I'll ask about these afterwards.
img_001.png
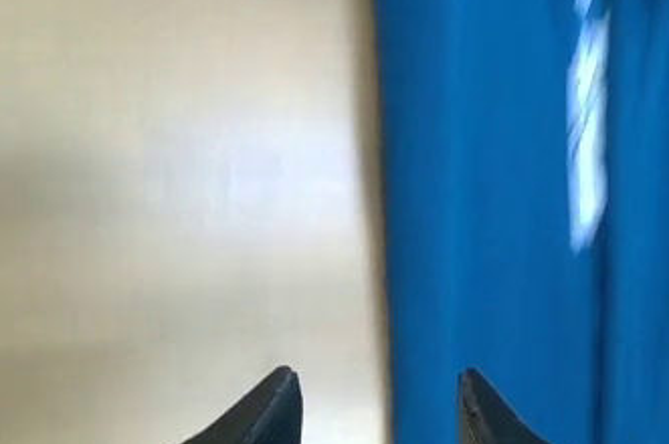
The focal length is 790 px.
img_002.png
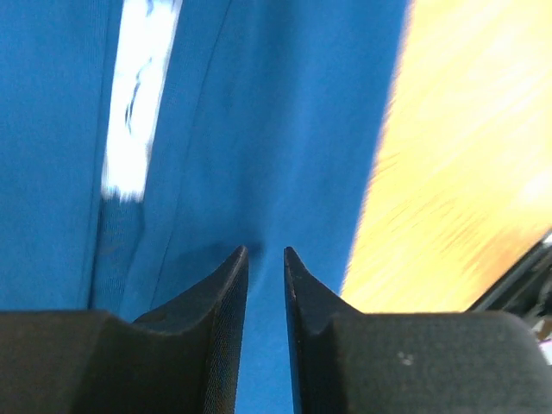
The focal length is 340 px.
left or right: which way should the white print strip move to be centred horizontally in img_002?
right
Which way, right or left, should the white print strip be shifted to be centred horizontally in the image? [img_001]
left
